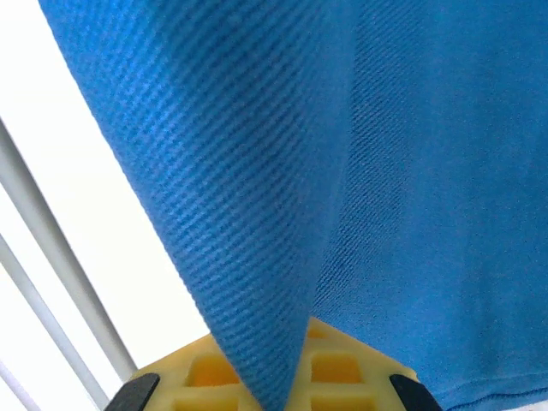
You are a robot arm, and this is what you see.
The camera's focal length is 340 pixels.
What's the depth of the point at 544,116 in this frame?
12.3 centimeters.

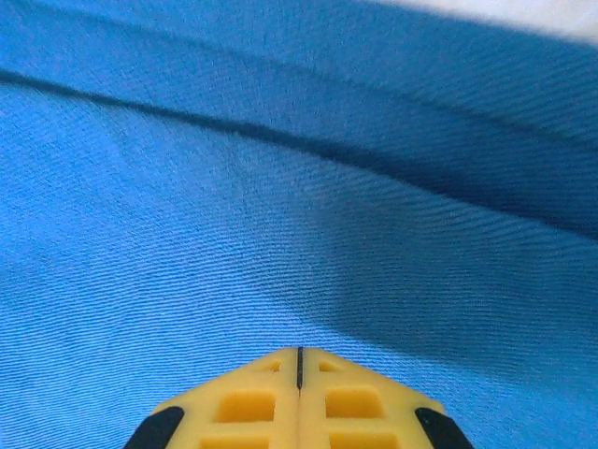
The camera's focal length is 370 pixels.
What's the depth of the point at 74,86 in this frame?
11.0 centimeters.

